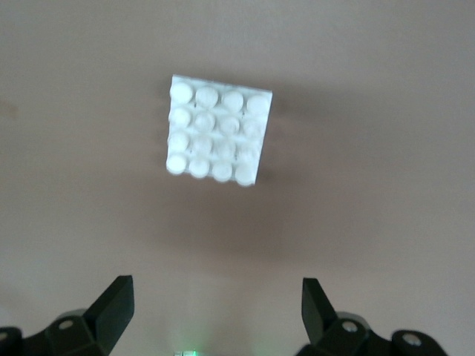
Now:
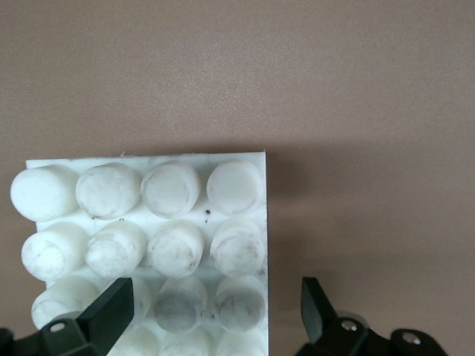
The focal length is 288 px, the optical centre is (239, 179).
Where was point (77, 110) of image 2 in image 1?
[197, 58]
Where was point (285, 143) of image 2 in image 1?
[282, 91]
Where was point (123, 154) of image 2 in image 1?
[213, 80]
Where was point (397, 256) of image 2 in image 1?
[317, 148]
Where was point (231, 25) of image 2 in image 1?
[270, 35]
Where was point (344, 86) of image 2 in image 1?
[311, 72]
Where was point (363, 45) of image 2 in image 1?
[323, 56]
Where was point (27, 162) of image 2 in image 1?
[173, 77]
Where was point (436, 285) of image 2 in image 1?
[330, 164]
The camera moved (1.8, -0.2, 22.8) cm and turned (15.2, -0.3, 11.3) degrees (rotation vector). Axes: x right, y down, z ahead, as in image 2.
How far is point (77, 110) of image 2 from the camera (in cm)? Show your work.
Same point in image 1: (197, 58)
Lens distortion: small
Corrected for the turn = (197, 58) rotated by (-15.2, 0.3, -11.3) degrees = (187, 150)
Disparity in x = 187 − 77 = 110 px
Pixels from centre = 187 − 239 = -52 px
Depth = (focal length × move right − pixels from centre × move ahead) ÷ disparity = (288 × 1.8 − (-52) × 22.8) ÷ 110 = (518.4 − (-1185.6)) ÷ 110 = 1704 ÷ 110 = 15.5 cm
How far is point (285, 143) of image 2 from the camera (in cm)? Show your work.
Same point in image 1: (282, 91)
Lens distortion: small
Corrected for the turn = (282, 91) rotated by (-15.2, 0.3, -11.3) degrees = (272, 163)
Disparity in y = 163 − 143 = 20 px
Pixels from centre = 163 − 179 = -16 px
Depth = (focal length × move down − pixels from centre × move ahead) ÷ disparity = (288 × (-0.2) − (-16) × 22.8) ÷ 20 = (-57.6 − (-364.8)) ÷ 20 = 307.2 ÷ 20 = 15.4 cm
